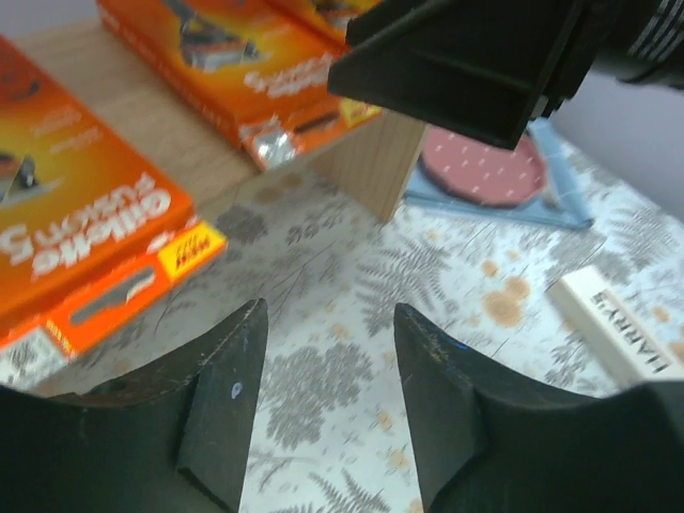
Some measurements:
Q: For the orange pack at column 91, row 218, what's the left/right correction for the gripper?
A: 3.9 inches left
Q: How much reach is still needed along the approach axis to get level with the orange pack at column 91, row 218?
A: 1.7 inches
